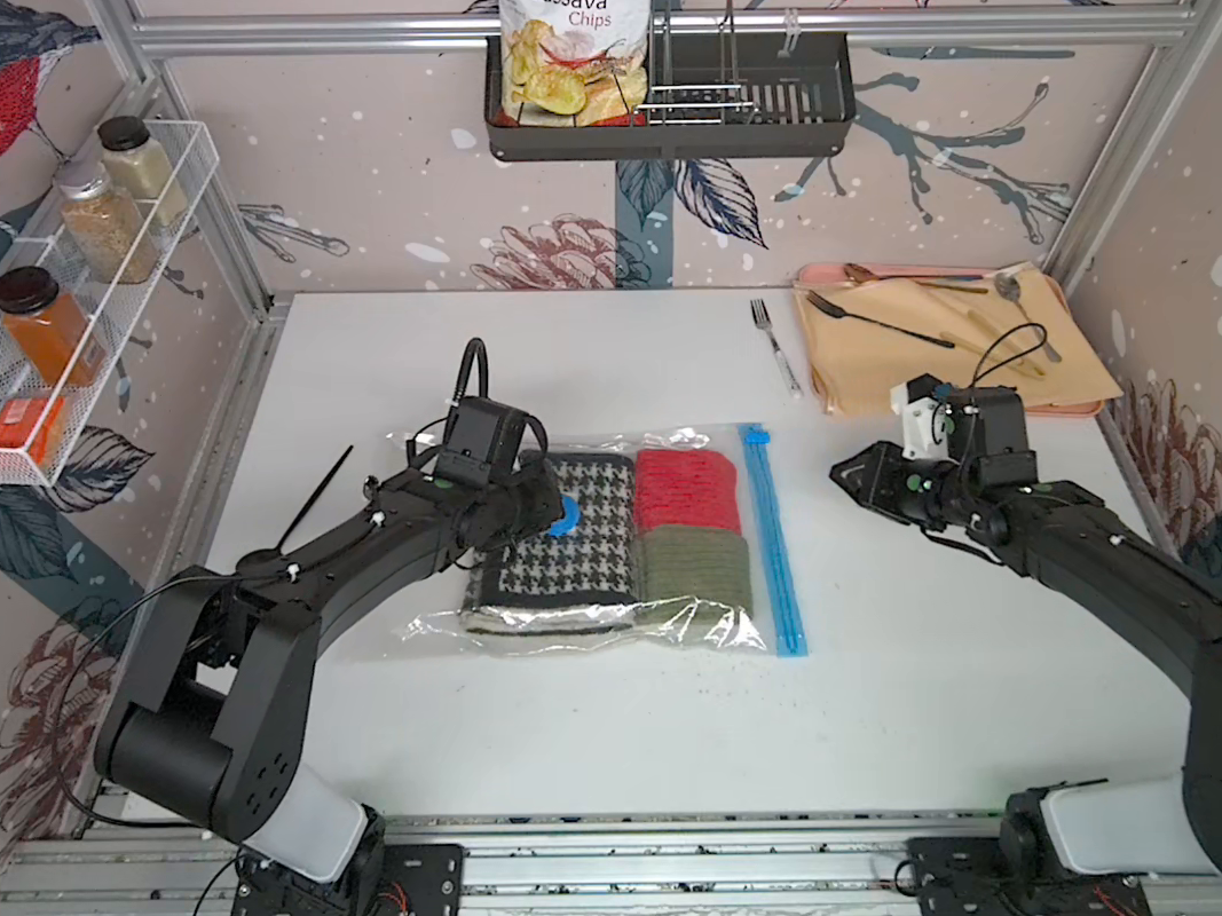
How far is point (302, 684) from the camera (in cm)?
46.9
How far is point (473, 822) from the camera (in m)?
0.809
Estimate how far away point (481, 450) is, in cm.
72.2
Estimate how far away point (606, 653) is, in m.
0.877
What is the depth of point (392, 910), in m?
0.731
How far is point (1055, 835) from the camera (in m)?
0.636
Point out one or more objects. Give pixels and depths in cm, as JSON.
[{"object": "black fork", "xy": [931, 340], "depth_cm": 117.4}, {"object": "white handled fork", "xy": [793, 386], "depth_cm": 111.4}]
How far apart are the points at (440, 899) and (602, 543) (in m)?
0.362
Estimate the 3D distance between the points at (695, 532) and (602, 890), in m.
0.355
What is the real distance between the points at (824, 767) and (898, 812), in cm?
7.8
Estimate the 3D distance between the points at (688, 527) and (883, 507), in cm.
23.0
